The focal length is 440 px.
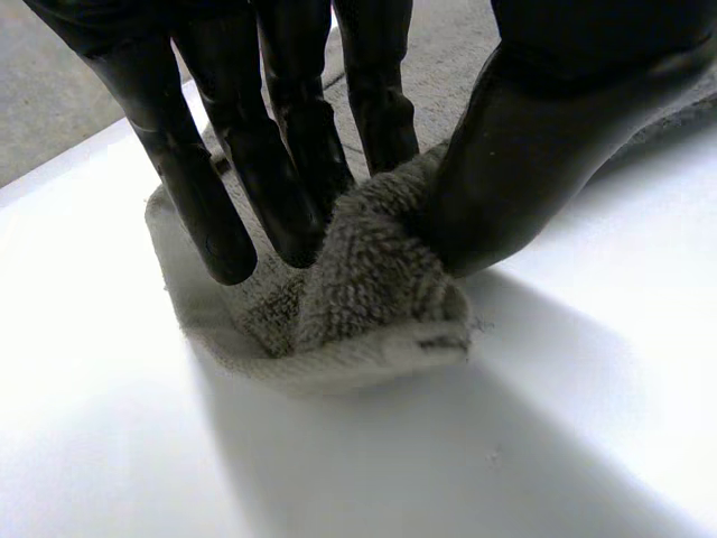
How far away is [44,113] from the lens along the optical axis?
21.85 inches

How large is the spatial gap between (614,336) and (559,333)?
0.013 metres

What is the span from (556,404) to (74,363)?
18.6cm

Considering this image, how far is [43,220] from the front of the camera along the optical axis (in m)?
0.350

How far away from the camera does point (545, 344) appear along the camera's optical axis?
11.8 cm

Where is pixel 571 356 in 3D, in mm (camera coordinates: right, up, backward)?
(55, -22, -113)

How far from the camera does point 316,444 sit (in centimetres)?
12.0

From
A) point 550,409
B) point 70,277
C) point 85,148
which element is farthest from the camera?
point 85,148

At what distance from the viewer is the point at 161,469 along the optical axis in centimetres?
13.0

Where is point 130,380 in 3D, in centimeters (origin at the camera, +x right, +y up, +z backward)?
(-8.6, -4.0, -16.4)

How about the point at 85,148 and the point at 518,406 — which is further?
the point at 85,148

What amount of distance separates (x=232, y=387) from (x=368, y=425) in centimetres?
5.2

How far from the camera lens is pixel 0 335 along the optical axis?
0.229 m

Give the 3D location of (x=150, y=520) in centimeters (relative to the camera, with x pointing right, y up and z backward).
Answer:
(-5.7, -6.8, -11.9)

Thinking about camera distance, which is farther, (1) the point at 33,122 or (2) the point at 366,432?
(1) the point at 33,122

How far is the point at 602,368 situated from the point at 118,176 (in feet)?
1.245

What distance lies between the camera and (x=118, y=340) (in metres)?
0.186

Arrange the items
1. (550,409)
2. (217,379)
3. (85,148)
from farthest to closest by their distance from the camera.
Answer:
(85,148) → (217,379) → (550,409)

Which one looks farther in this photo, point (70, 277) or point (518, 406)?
point (70, 277)

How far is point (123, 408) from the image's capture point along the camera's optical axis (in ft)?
0.505

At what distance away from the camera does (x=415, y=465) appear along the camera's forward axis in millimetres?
107

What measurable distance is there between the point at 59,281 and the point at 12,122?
435mm
